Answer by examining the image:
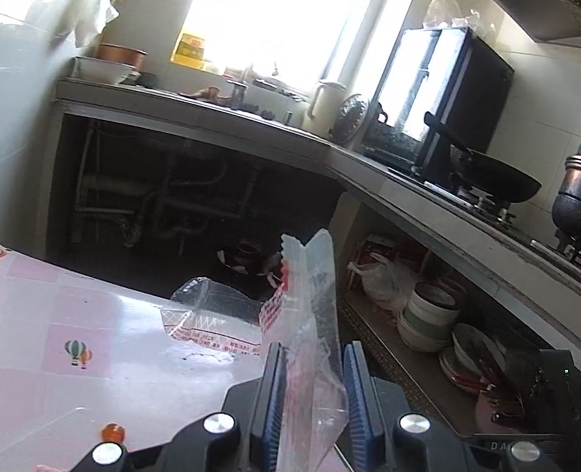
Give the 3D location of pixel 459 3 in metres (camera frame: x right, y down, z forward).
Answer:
(0.788, -1.145, 1.350)

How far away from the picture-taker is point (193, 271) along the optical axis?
5.091ft

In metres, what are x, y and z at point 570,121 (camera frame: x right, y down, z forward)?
(0.942, -0.418, 0.924)

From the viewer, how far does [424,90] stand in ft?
3.965

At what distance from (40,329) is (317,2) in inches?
69.57

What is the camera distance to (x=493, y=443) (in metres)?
0.182

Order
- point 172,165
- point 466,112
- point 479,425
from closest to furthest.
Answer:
point 479,425
point 466,112
point 172,165

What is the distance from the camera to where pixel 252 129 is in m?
1.128

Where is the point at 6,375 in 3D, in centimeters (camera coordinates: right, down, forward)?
(-33.6, 15.2, 30.4)

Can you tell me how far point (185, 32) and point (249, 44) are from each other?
0.994 ft

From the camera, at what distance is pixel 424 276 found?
3.949ft

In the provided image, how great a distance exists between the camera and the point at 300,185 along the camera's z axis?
1573 millimetres

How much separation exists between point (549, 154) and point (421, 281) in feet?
2.143

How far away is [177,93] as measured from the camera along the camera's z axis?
146.4 centimetres

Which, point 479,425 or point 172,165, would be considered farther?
point 172,165

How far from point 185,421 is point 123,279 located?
112.9 centimetres

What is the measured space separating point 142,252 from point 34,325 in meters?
1.200

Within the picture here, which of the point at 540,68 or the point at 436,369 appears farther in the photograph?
the point at 540,68

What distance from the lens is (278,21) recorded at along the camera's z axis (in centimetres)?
152.1

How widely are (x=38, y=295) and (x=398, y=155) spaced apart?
1.235 metres

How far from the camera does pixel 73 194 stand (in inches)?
53.43

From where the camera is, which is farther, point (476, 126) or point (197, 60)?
point (197, 60)

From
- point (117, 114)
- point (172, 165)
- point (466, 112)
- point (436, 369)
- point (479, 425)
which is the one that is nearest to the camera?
point (479, 425)
